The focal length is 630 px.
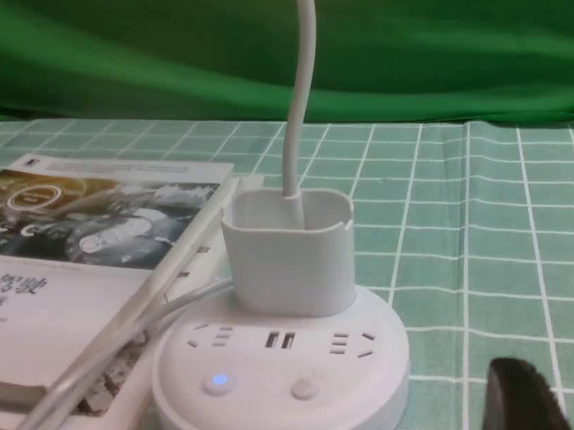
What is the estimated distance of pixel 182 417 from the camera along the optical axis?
302 mm

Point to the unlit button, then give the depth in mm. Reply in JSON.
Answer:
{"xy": [305, 388], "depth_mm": 302}

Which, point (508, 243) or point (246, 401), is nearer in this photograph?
point (246, 401)

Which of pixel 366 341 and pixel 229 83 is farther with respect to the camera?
pixel 229 83

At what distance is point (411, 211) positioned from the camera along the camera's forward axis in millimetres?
497

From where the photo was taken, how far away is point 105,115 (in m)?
0.710

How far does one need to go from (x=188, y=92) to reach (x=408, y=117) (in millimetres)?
231

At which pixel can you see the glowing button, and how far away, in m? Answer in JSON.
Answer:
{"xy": [216, 380], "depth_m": 0.311}

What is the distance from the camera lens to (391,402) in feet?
0.988

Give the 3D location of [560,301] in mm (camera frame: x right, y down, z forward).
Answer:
(174, 55, 387)

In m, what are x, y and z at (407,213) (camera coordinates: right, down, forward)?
(0.095, -0.001, 0.495)

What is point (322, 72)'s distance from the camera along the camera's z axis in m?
0.662

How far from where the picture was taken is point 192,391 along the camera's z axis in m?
0.312

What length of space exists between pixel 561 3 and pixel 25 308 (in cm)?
52.3

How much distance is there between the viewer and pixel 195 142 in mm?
649

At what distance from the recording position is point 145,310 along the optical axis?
15.21 inches

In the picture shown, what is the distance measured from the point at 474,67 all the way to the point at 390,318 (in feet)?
1.226

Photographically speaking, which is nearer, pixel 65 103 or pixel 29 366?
pixel 29 366

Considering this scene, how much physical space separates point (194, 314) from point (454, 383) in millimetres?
151
